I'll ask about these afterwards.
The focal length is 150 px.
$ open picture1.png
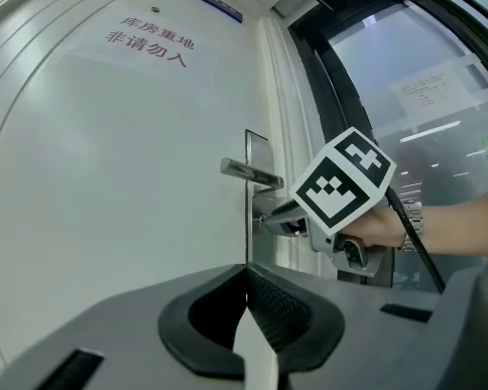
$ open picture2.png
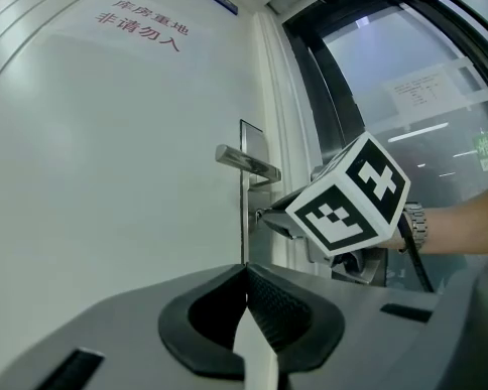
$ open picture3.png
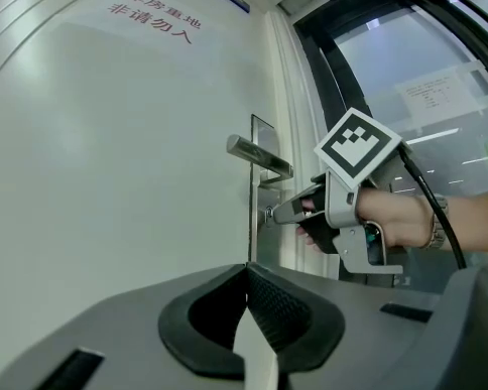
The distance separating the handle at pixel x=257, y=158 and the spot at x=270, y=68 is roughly 38.4 cm.
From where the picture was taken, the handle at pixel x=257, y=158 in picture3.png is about 18.5 cm away.
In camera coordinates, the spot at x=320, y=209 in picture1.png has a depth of 13.7 cm.
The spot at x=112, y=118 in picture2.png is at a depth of 14.1 cm.
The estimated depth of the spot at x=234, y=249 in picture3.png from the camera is 22.1 cm.
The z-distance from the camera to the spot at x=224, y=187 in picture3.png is 22.4 cm.
